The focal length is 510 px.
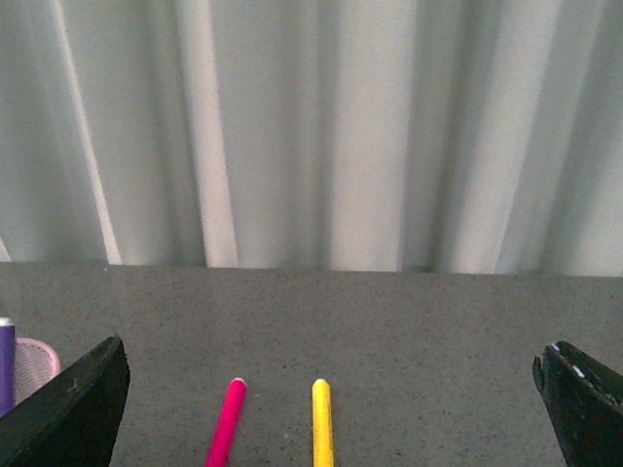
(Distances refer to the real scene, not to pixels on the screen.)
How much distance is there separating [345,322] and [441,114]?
260mm

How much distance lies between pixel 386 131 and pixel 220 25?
206mm

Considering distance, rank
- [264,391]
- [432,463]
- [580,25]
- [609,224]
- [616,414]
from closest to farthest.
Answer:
[616,414], [432,463], [264,391], [580,25], [609,224]

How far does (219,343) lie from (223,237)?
16.3 centimetres

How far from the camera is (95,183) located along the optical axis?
1.929ft

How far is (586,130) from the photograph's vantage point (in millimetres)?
599

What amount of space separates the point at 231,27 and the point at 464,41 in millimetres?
246

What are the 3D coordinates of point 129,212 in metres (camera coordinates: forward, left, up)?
(0.618, 0.228, 0.026)

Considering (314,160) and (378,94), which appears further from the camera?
(314,160)

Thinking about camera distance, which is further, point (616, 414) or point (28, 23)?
point (28, 23)

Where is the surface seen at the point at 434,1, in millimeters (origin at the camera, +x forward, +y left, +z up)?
(516, -123, 234)

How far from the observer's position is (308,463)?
392 millimetres

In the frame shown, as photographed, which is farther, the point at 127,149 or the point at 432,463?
the point at 127,149

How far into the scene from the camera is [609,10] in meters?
0.529

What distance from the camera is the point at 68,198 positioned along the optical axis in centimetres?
65.5

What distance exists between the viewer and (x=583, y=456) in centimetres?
8.8

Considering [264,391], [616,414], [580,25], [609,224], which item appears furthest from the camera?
[609,224]

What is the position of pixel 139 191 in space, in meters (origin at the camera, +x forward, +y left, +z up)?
(0.614, 0.213, 0.052)

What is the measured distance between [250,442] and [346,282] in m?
0.257

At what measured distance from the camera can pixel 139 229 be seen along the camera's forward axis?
2.088 feet

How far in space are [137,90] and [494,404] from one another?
1.607ft

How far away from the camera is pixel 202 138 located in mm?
571

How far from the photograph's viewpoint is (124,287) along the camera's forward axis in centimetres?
60.5
